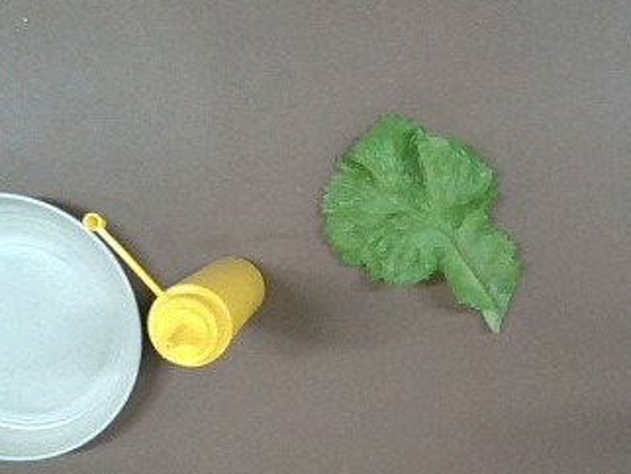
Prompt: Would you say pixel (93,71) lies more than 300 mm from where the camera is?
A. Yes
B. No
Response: A. Yes

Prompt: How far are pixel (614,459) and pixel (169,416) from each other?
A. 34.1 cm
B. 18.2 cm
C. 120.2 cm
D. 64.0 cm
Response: A. 34.1 cm

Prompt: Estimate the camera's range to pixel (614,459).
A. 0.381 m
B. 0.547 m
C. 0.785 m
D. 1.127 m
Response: B. 0.547 m

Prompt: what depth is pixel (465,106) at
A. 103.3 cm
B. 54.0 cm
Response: B. 54.0 cm

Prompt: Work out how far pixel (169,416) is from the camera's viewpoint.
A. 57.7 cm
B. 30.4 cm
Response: A. 57.7 cm

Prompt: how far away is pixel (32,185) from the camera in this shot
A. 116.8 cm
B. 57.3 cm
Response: B. 57.3 cm

